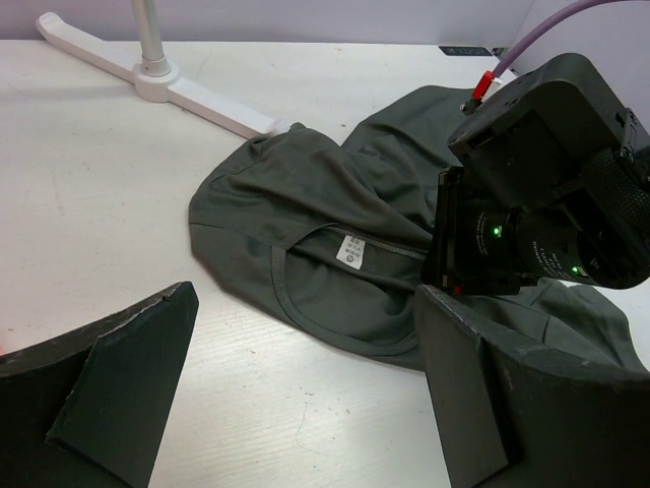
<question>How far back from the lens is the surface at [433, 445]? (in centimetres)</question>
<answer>Approx. 30.9 centimetres</answer>
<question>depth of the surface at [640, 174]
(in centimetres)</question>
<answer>Approx. 18.3 centimetres</answer>
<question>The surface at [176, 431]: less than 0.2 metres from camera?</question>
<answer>No</answer>
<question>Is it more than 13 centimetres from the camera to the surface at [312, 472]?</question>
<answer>Yes</answer>
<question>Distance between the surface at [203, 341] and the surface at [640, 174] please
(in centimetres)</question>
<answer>Approx. 30.4 centimetres</answer>
